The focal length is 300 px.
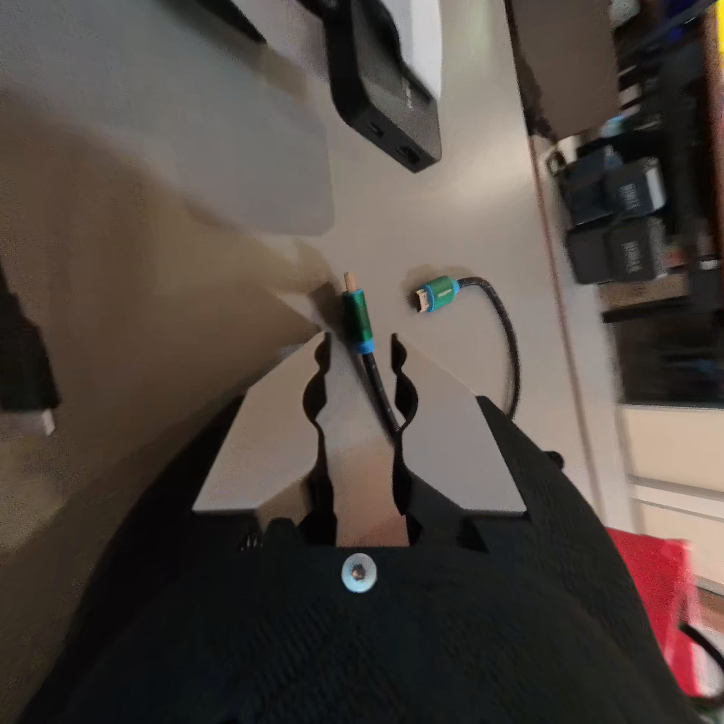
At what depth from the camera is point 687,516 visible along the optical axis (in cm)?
327.6

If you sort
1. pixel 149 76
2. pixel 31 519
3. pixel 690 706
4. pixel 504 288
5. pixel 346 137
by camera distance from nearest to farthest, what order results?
1. pixel 690 706
2. pixel 31 519
3. pixel 149 76
4. pixel 346 137
5. pixel 504 288

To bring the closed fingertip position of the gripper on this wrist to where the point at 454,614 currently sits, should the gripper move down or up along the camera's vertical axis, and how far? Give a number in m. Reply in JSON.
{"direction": "down", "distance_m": 0.051}

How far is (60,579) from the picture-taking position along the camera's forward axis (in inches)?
3.65

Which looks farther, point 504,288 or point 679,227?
point 679,227

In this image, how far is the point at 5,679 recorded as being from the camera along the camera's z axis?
85 mm

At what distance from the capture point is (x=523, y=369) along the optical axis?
11.88 inches

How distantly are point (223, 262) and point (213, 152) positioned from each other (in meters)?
0.045

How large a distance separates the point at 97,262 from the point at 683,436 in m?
4.596

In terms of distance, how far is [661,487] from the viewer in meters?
3.351

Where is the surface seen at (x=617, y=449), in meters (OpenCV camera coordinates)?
(0.430, 0.147, 0.511)

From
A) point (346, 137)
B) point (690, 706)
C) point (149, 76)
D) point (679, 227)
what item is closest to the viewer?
point (690, 706)

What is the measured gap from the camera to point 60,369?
0.095 meters

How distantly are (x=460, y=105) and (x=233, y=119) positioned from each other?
8.33 inches

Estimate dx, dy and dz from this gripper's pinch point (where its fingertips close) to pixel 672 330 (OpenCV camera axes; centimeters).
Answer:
(299.1, -29.0, 277.6)

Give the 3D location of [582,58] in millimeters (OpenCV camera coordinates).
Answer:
(266, -368, 368)

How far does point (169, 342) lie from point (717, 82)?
5.503ft

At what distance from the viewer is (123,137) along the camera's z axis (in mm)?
107

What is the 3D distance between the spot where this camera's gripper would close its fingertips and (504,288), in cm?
19.8

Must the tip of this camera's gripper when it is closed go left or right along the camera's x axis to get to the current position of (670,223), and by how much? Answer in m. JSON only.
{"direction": "right", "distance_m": 1.205}

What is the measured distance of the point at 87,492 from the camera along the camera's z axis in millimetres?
97

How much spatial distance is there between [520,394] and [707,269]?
4.755 ft

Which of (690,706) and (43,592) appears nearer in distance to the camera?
(690,706)

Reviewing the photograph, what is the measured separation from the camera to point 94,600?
5.1cm

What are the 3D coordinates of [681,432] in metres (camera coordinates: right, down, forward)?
(3.271, 0.723, 3.105)

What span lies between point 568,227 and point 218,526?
0.514 meters
